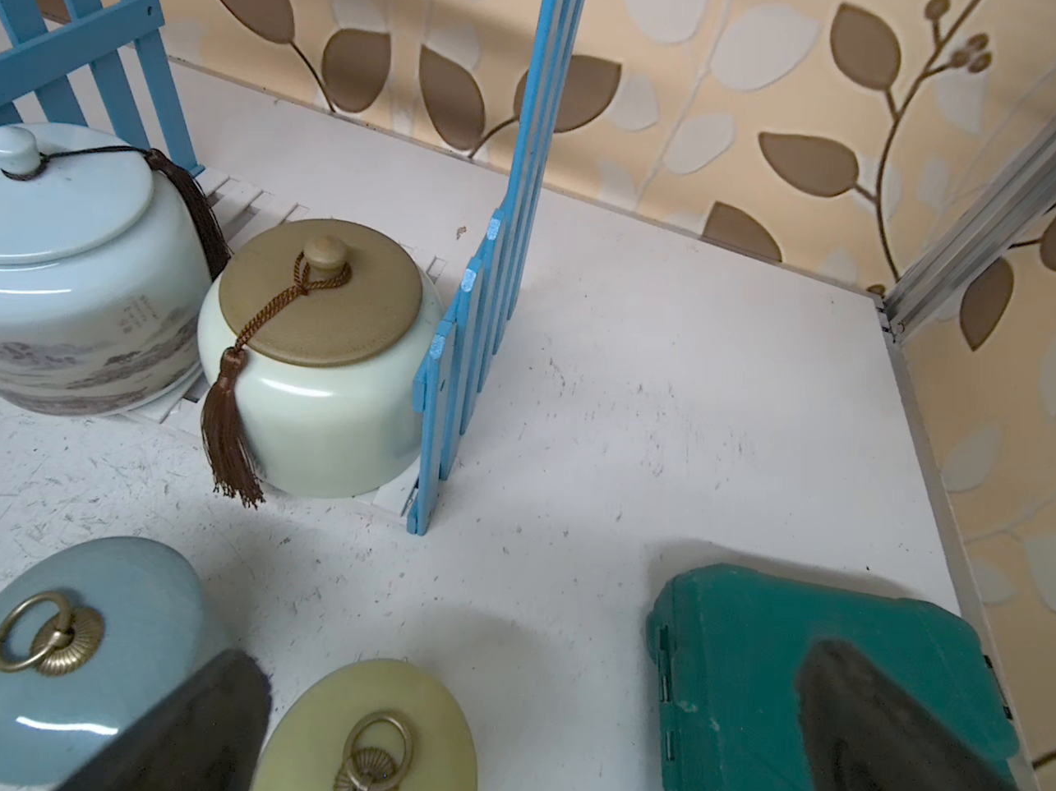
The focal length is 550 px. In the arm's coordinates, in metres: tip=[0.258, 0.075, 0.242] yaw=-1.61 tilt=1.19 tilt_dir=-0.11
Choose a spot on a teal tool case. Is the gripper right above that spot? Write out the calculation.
Teal tool case: at (738, 622)
Going straight down, the gripper lands at: (448, 790)
Error right in the image ≈ 0.151 m
Error up in the image ≈ 0.077 m
Image right, in the arm's axes = (cos(yaw), sin(yaw)) = (cos(-1.61), sin(-1.61)) = (-0.039, -0.999)
Image up, in the arm's axes = (-sin(yaw), cos(yaw)) = (0.999, -0.039)
Move = error right × image right + error up × image up = 0.151 × (-0.039, -0.999) + 0.077 × (0.999, -0.039) = (0.071, -0.154) m
Target = tip + move = (0.258, 0.075) + (0.071, -0.154) = (0.329, -0.079) m
Distance to move = √(0.071² + (-0.154)²) = 0.170 m
Lined up (within 0.02 m)? 0.170 ≥ 0.02, so no
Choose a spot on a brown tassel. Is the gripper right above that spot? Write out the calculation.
Brown tassel: at (228, 454)
Going straight down, the gripper lands at: (448, 790)
Error right in the image ≈ -0.122 m
Error up in the image ≈ 0.125 m
Image right, in the arm's axes = (cos(yaw), sin(yaw)) = (cos(-1.61), sin(-1.61)) = (-0.039, -0.999)
Image up, in the arm's axes = (-sin(yaw), cos(yaw)) = (0.999, -0.039)
Move = error right × image right + error up × image up = -0.122 × (-0.039, -0.999) + 0.125 × (0.999, -0.039) = (0.130, 0.117) m
Target = tip + move = (0.258, 0.075) + (0.130, 0.117) = (0.388, 0.192) m
Distance to move = √(0.130² + 0.117²) = 0.175 m
Lined up (within 0.02 m)? 0.175 ≥ 0.02, so no
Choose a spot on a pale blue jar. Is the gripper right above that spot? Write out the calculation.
Pale blue jar: at (31, 724)
Going straight down, the gripper lands at: (448, 790)
Error right in the image ≈ -0.142 m
Error up in the image ≈ 0.010 m
Image right, in the arm's axes = (cos(yaw), sin(yaw)) = (cos(-1.61), sin(-1.61)) = (-0.039, -0.999)
Image up, in the arm's axes = (-sin(yaw), cos(yaw)) = (0.999, -0.039)
Move = error right × image right + error up × image up = -0.142 × (-0.039, -0.999) + 0.010 × (0.999, -0.039) = (0.016, 0.141) m
Target = tip + move = (0.258, 0.075) + (0.016, 0.141) = (0.274, 0.216) m
Distance to move = √(0.016² + 0.141²) = 0.142 m
Lined up (within 0.02 m)? 0.142 ≥ 0.02, so no
